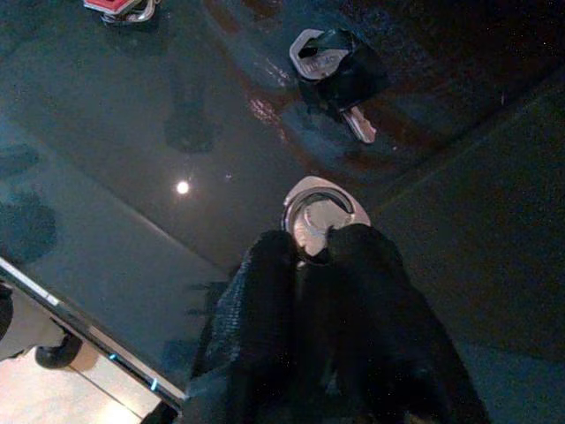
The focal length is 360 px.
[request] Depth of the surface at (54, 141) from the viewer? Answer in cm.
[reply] The camera is 13.1 centimeters from the surface at (54, 141).
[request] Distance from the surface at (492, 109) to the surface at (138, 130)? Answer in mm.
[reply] Close to 133 millimeters.
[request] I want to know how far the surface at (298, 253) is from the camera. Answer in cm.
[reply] Close to 10.8 centimeters.
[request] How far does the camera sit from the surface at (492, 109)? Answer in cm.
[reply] 13.1 centimeters, roughly.
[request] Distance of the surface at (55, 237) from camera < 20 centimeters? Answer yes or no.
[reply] Yes.
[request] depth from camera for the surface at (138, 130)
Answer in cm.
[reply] 13.2 centimeters.
